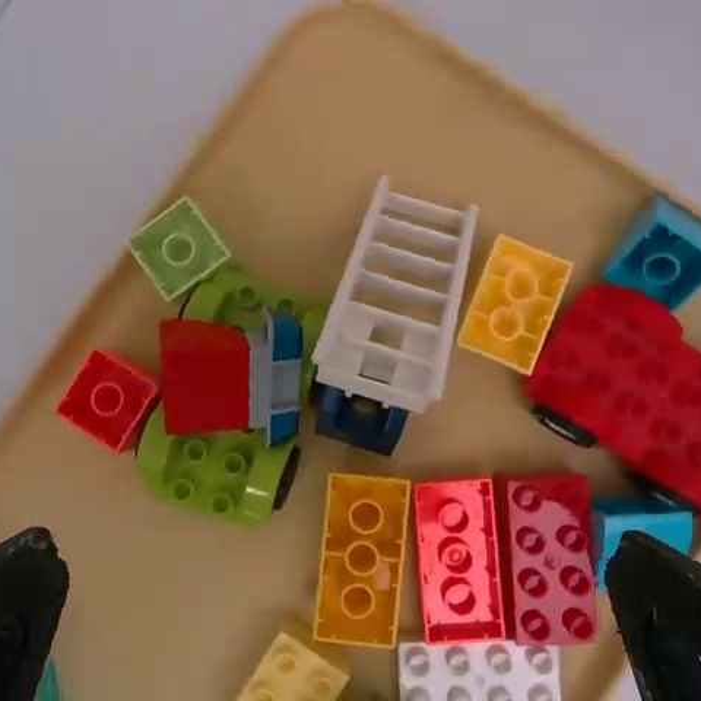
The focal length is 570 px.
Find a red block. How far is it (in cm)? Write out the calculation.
Location: (457, 561)
Opposite edges: (451, 480), (466, 642)
Size in pixels = sqrt((466 - 451)^2 + (642 - 480)^2) = 163 px
Physical size: about 6.5 cm
Depth = focal length * physical size / size in pixels = 570 * 6.5 / 163 = 22.7 cm
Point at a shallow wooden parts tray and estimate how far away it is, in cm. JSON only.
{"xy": [333, 110], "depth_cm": 25.6}
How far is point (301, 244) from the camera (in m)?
0.253
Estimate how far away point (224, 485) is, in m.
0.226
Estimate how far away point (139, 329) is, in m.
0.254
